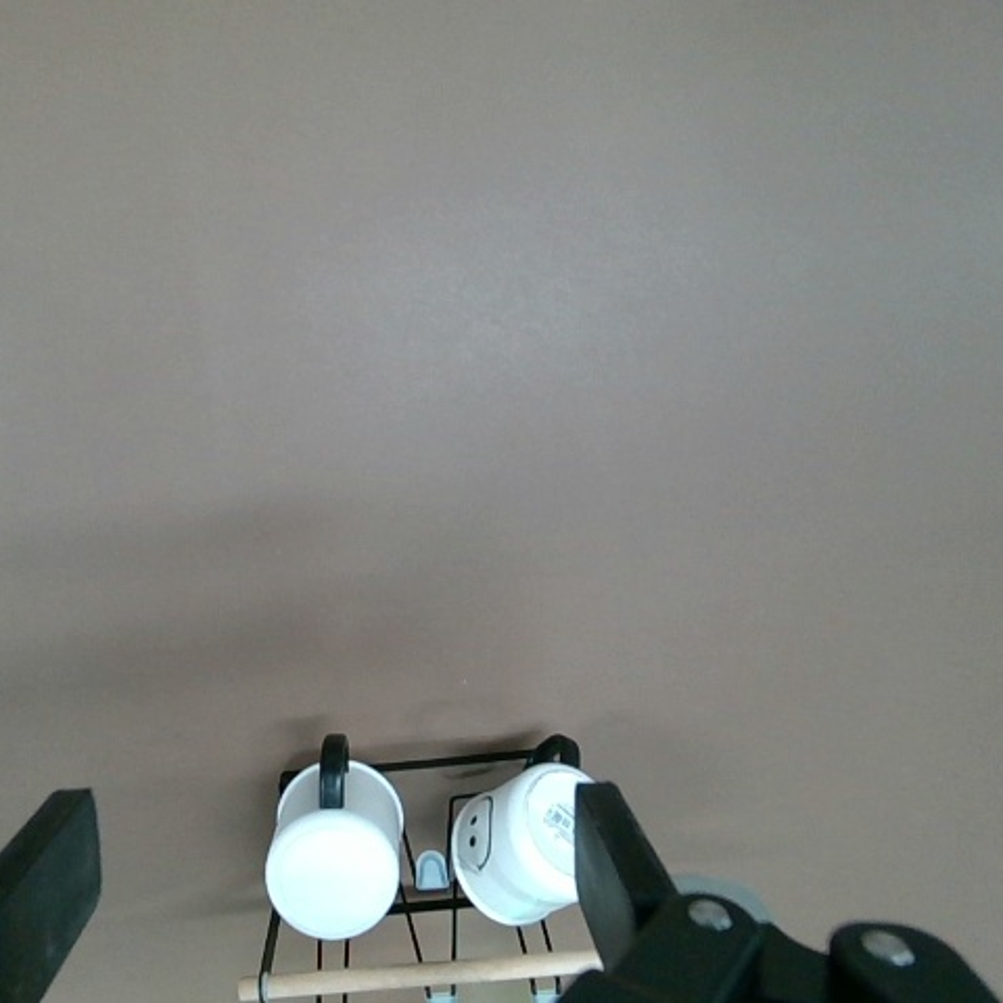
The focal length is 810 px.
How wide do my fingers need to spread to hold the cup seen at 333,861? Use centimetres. About 8.6 centimetres.
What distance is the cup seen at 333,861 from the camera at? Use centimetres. About 52.4 centimetres.
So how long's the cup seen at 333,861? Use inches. About 5.1 inches.
